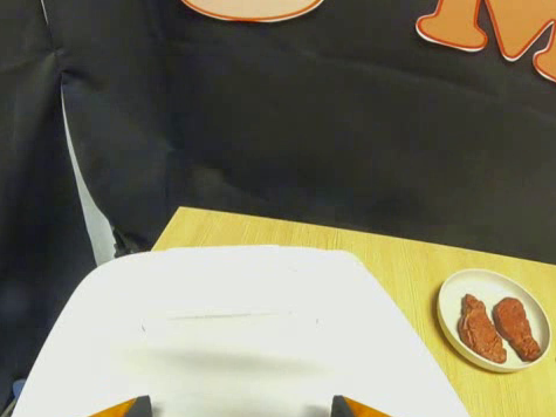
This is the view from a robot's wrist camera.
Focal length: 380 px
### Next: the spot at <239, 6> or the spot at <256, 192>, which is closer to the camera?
The spot at <239, 6>

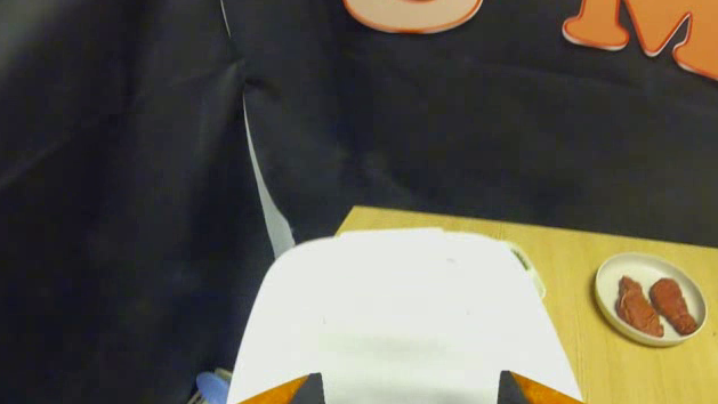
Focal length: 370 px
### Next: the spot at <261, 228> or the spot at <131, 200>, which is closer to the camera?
The spot at <131, 200>

